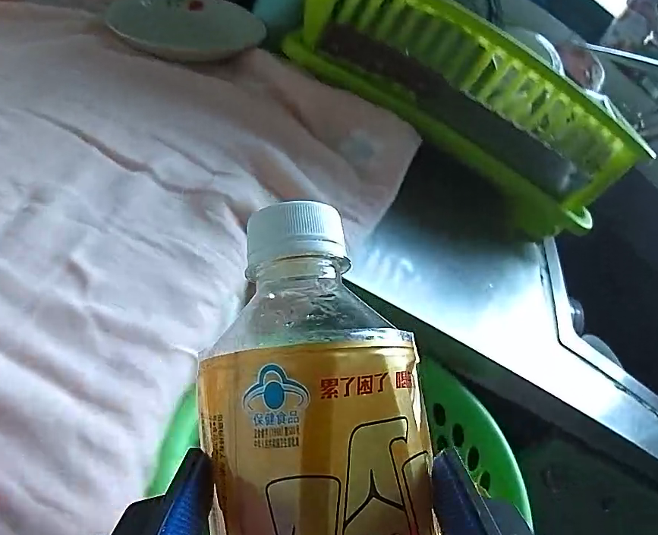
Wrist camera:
> Distance of the pink towel at (55, 168) from camera < 50 centimetres? Reply YES or NO.
YES
> Next, the distance between the plate at (184, 24) and the plastic drink bottle at (320, 457). Answer in cm.
Approximately 53.1 centimetres
> Give the depth of the steel sink at (624, 305) relative to the camera. Answer in cm.
Approximately 55.6 centimetres
> Estimate the camera's range to the lime dish rack at (457, 70). Answer in cm.
Approximately 41.6 centimetres
> i need the depth for the basket at (480, 457)
Answer in cm.
Approximately 33.4 centimetres
> For this image, determine the depth of point (129, 332). Answer in cm.
Approximately 22.1 centimetres
